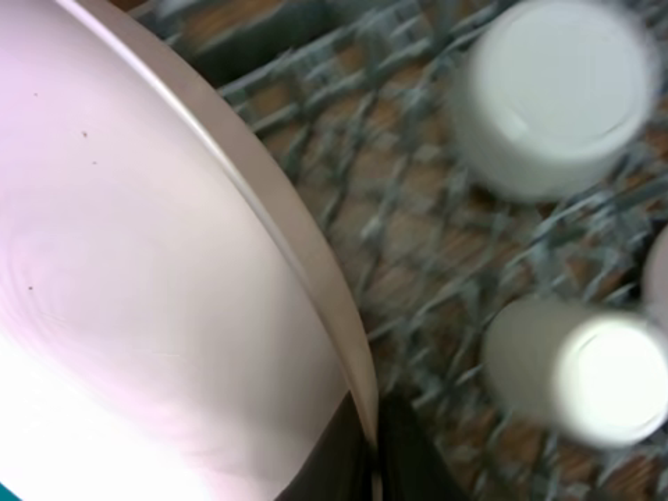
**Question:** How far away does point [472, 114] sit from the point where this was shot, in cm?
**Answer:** I'd say 24.4 centimetres.

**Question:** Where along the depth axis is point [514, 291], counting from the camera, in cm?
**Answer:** 29.7 centimetres from the camera.

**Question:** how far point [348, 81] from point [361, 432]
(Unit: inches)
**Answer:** About 11.8 inches.

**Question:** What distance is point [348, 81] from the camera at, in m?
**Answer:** Approximately 0.330 metres.

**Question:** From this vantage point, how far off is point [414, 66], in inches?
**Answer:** Looks like 12.8 inches.

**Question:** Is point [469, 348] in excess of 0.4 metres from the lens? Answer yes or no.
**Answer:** No

